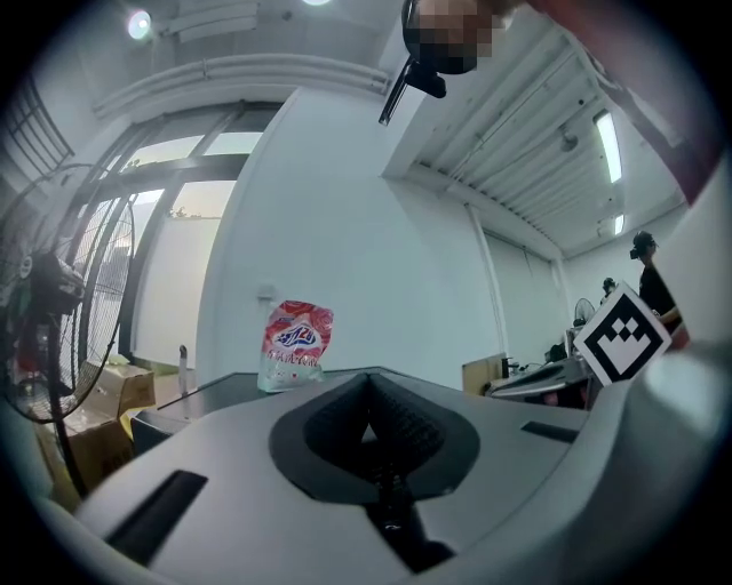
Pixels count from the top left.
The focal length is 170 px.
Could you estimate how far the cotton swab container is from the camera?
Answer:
I can't tell, because I don't see any cotton swab container.
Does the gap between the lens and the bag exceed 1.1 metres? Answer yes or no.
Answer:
no
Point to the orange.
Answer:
I can't see the orange here.
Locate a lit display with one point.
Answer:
I can't see the lit display here.
